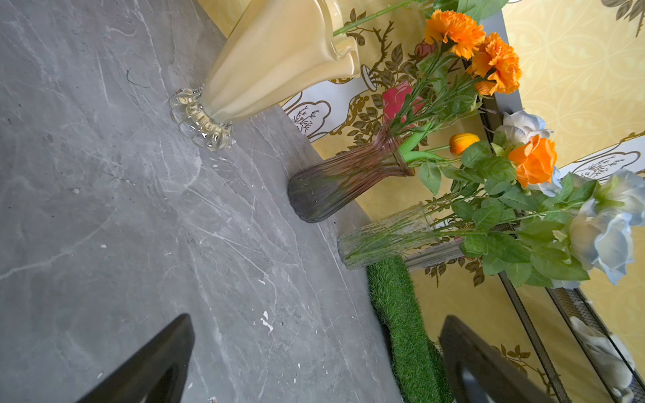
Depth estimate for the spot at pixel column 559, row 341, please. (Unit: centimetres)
Approximately 65.9 cm
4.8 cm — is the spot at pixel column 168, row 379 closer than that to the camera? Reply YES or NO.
NO
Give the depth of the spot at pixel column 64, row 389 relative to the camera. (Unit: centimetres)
Approximately 17.0 cm
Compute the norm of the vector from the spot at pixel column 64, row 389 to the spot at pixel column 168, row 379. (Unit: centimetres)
Approximately 16.2 cm
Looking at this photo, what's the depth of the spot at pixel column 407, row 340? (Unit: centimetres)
Approximately 64.6 cm
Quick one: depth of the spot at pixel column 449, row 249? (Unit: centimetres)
Approximately 92.8 cm
